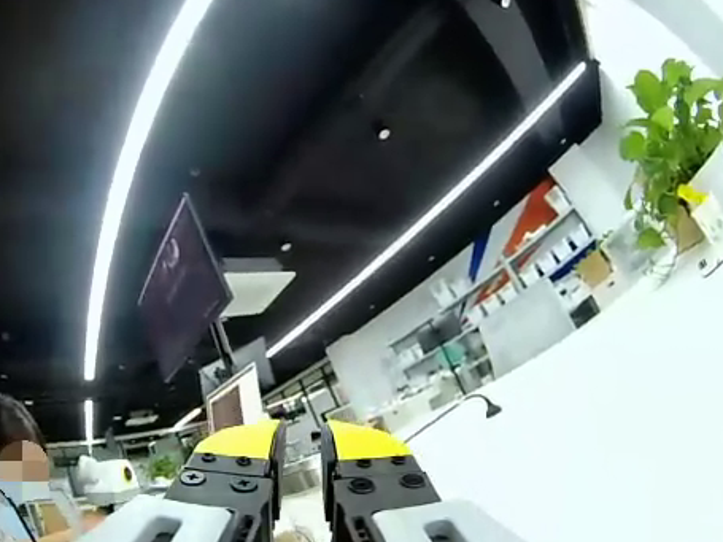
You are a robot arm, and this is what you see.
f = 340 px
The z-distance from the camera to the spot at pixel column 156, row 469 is 2.3 m.
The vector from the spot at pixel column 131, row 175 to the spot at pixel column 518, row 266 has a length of 5.2 m.
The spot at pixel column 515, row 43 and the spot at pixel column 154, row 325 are 3.8 m apart.
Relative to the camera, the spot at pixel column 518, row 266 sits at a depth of 5.0 m.
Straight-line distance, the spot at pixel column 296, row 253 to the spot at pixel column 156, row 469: 2.9 m.
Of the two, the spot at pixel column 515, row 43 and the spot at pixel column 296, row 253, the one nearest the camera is the spot at pixel column 515, row 43.
